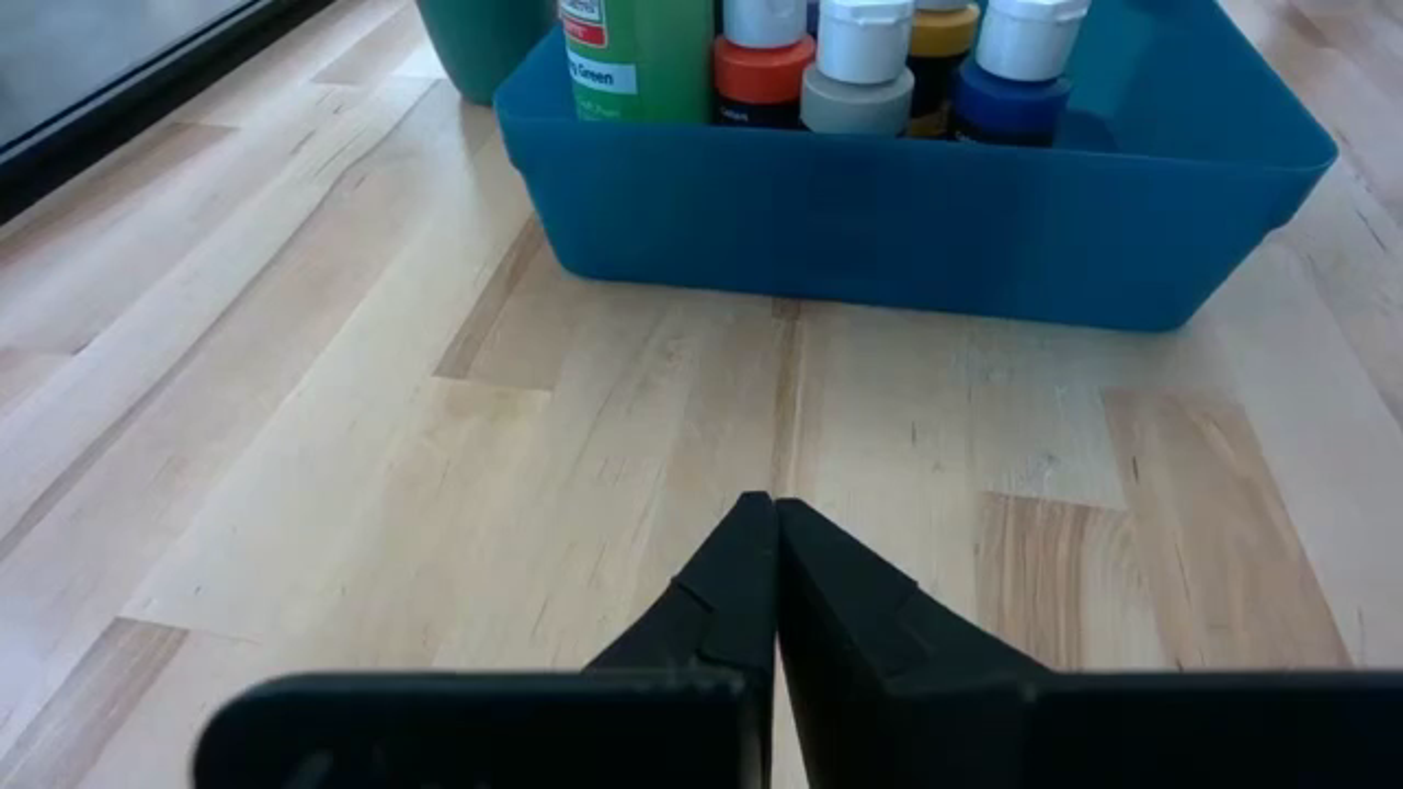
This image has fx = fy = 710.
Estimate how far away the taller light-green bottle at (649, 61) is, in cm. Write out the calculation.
True span ≈ 4.4 cm
Edges: (571, 61), (709, 61)
Span in pixels = 709 - 571 = 138 px
Distance from the camera = focal length · true span / span in pixels = 710 · 4.4 / 138 = 22.6 cm
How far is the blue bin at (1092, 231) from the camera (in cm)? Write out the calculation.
True span ≈ 23.7 cm
Edges: (516, 165), (1329, 165)
Span in pixels = 1329 - 516 = 813 px
Distance from the camera = focal length · true span / span in pixels = 710 · 23.7 / 813 = 20.7 cm
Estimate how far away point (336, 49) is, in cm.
43.4
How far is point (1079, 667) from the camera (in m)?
0.171
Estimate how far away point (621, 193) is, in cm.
23.5
